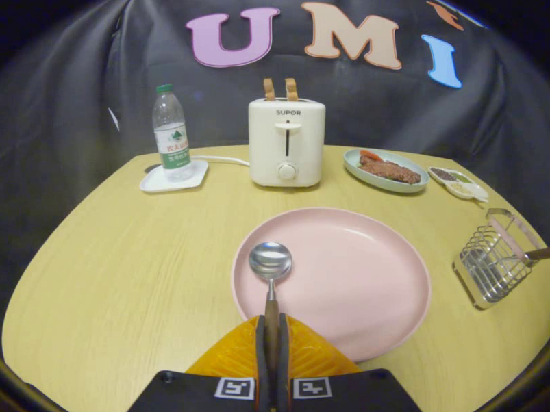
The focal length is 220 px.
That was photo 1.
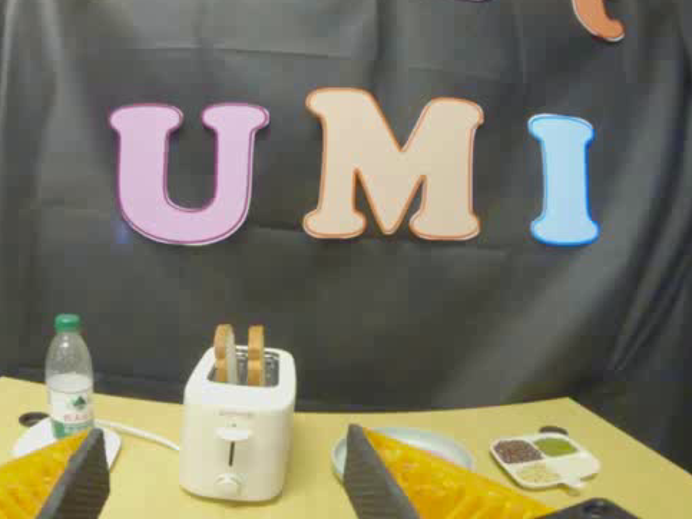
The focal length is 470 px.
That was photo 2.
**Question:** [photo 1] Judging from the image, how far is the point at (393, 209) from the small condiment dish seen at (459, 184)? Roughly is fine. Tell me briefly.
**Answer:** Just about 29 centimeters.

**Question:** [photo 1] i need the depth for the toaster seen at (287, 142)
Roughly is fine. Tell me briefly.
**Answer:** 34 centimeters.

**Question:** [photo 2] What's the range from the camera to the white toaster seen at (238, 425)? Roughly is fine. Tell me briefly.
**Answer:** I'd say 47 centimeters.

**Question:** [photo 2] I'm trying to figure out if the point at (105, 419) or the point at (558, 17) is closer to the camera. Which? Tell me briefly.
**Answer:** Going with the point at (105, 419).

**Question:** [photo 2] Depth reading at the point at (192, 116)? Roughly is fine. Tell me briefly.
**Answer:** Close to 82 centimeters.

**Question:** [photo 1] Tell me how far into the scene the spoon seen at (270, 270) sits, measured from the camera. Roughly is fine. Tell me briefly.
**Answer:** Its depth is about 22 centimeters.

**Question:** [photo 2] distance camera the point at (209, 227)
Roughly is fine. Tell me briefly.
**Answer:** Somewhere near 85 centimeters.

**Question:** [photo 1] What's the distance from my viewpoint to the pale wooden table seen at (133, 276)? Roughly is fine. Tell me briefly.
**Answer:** About 23 centimeters from the camera.

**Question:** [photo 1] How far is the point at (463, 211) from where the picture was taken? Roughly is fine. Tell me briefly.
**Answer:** The point at (463, 211) sits about 37 centimeters away.

